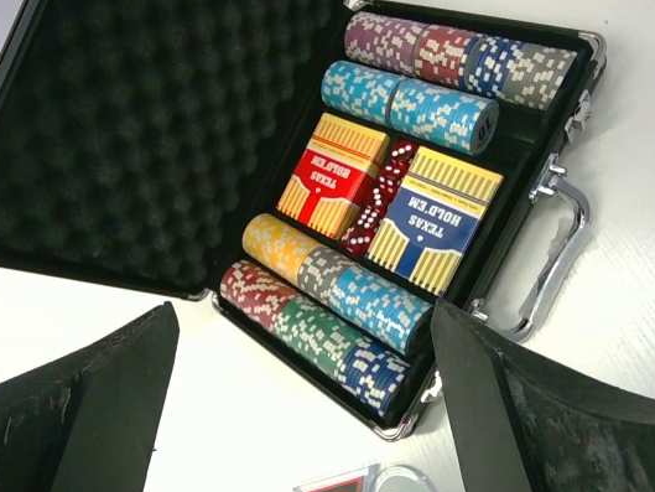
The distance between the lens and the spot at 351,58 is 411 mm.
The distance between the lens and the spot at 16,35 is 266 mm.
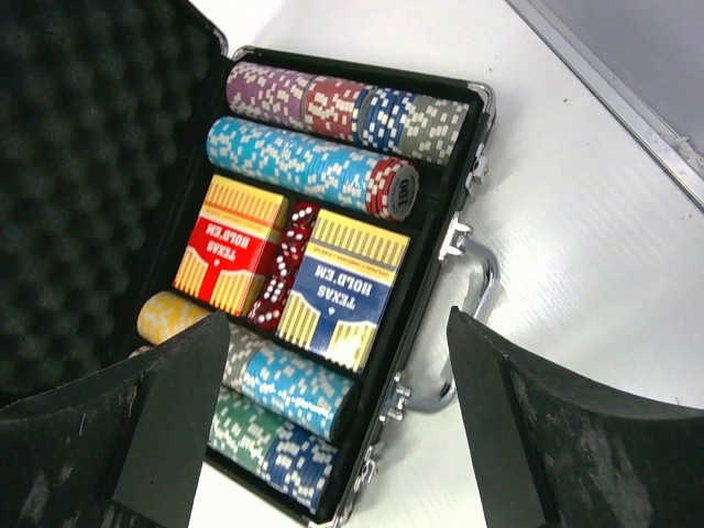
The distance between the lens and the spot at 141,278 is 330 mm.
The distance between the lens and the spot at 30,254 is 263 mm.
